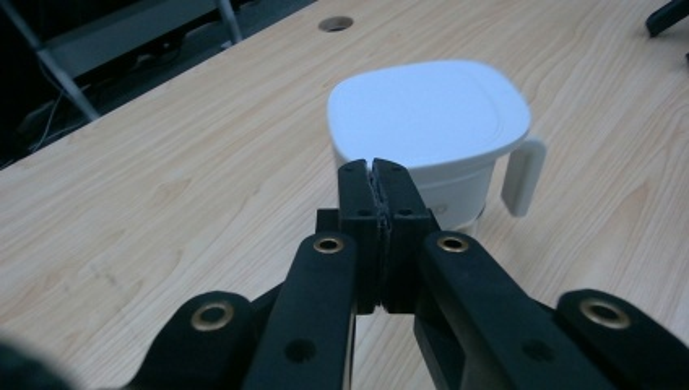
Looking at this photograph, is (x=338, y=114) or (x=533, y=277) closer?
(x=338, y=114)

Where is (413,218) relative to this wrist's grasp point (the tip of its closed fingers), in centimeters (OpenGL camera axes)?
(0.6, -0.4, 2.8)

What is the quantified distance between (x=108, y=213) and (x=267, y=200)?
0.139 meters

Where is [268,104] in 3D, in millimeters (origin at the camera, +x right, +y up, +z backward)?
(-82, 98, -380)

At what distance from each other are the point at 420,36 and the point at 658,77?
0.249m

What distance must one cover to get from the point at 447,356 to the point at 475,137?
10.1cm

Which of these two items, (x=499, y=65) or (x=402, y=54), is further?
(x=402, y=54)

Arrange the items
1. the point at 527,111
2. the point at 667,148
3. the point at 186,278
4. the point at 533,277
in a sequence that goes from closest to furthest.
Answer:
the point at 527,111
the point at 533,277
the point at 186,278
the point at 667,148

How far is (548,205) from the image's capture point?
251 millimetres

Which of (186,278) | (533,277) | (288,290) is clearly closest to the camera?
(288,290)

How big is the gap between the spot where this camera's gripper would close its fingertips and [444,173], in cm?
4.6

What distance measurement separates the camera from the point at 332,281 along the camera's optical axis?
0.066 m

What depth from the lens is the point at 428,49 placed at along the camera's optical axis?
0.422m

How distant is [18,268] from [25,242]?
0.088 ft

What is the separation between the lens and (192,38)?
6.783 feet

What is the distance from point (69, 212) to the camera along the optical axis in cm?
30.4

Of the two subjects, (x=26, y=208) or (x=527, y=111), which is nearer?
(x=527, y=111)

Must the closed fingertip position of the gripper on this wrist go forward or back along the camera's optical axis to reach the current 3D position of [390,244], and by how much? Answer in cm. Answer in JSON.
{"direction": "back", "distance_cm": 2.6}

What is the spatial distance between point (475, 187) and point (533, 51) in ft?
1.064

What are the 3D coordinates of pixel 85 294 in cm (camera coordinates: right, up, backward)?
(-18.2, -7.0, -24.6)

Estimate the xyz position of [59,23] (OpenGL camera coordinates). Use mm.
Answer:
(-1250, 753, -1534)

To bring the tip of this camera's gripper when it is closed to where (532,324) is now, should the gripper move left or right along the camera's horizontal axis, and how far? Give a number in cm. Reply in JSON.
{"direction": "right", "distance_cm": 2.0}

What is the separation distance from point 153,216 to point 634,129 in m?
0.407

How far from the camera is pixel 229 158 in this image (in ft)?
1.071

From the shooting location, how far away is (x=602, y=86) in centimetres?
33.6

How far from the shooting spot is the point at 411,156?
0.145 meters

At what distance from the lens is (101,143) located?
0.367 m
